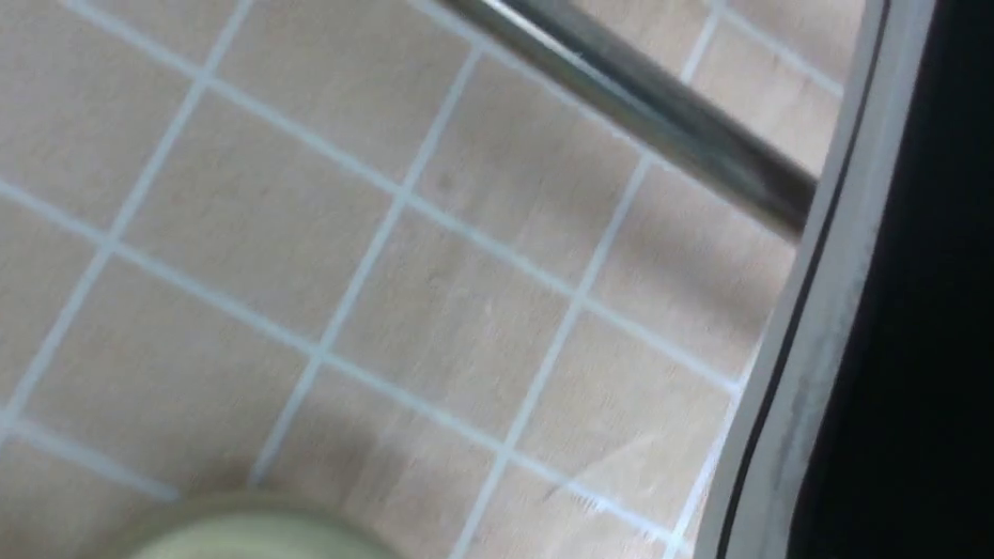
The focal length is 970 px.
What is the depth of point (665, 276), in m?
0.23
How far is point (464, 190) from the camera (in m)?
0.22
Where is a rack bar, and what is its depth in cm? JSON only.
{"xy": [643, 95], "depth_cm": 16.2}
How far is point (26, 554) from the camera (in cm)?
19.3
